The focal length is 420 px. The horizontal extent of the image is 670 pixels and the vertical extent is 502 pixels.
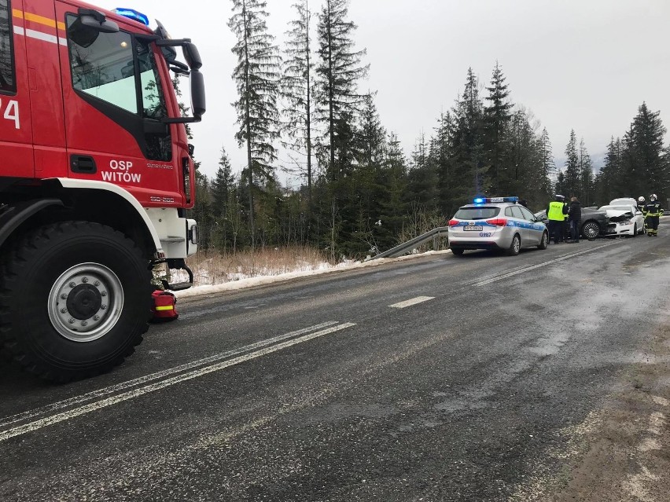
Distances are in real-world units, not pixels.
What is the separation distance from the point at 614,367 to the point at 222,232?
667 inches

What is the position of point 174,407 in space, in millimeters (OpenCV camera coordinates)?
(-1066, 1042, 2803)

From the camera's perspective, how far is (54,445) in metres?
2.34

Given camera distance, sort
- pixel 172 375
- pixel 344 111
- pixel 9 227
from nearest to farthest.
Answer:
pixel 9 227, pixel 172 375, pixel 344 111

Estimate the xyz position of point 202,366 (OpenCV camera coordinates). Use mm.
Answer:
(-1124, 981, 3570)

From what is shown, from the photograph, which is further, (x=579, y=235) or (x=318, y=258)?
(x=579, y=235)

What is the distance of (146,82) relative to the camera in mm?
4062

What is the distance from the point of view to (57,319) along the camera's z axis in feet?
10.2

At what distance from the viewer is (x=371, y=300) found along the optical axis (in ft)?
21.4

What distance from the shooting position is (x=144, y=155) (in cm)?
397

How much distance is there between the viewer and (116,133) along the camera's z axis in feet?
12.2

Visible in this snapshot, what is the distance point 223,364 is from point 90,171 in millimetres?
1969

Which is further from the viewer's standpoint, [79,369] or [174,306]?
[174,306]

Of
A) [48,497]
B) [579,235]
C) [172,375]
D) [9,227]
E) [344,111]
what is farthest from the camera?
[344,111]

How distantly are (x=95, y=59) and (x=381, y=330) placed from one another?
3806mm

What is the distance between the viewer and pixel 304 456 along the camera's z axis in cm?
223

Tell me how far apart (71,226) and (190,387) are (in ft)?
4.99

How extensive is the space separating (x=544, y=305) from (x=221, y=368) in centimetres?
460

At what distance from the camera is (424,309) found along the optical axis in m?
5.80

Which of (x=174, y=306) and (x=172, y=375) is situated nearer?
(x=172, y=375)

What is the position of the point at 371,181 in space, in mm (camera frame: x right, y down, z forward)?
(2148, -4111, 24719)

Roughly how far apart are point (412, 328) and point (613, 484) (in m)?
2.84

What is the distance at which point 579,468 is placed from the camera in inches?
83.7
